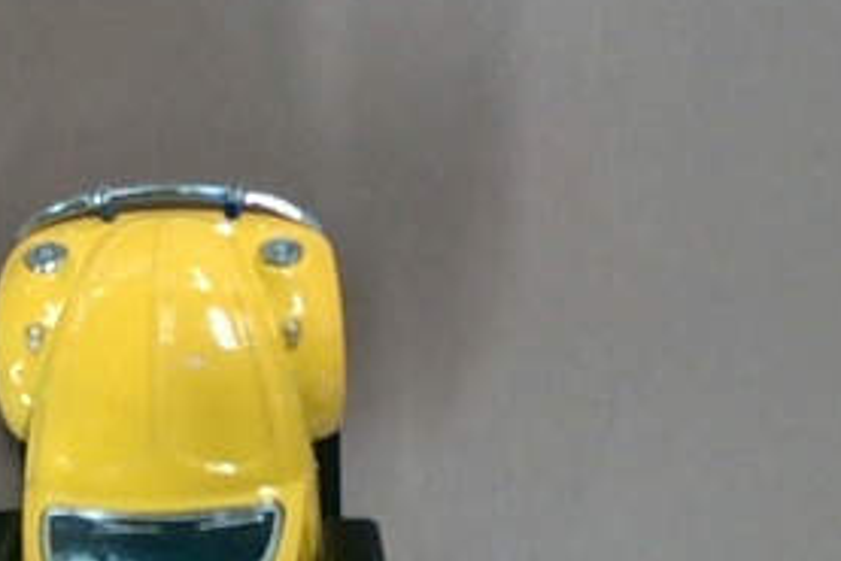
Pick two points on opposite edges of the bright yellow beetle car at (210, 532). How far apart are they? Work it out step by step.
Real size ≈ 3.5 cm
Edges: (25, 532), (320, 532)
Apparent size = 320 - 25 = 295 px
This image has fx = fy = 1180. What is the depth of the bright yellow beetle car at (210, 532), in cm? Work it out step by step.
Distance from the camera = focal length · real size / apparent size = 1180 · 3.5 / 295 = 14.0 cm
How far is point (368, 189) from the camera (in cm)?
16.7
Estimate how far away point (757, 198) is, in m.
0.17
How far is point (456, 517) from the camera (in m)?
0.17
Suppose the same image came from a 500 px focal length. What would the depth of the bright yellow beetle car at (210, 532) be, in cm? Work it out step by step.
Distance from the camera = focal length · real size / apparent size = 500 · 3.5 / 295 = 5.9 cm
